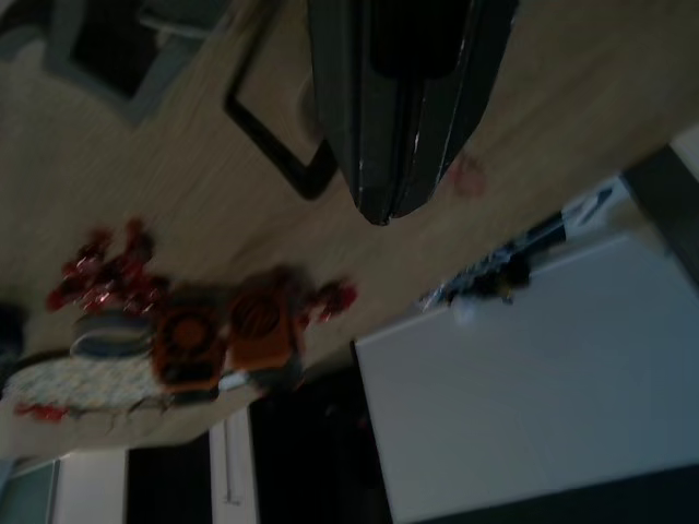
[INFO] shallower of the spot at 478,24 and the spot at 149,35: spot at 478,24
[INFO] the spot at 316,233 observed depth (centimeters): 37
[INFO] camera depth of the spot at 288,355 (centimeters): 41
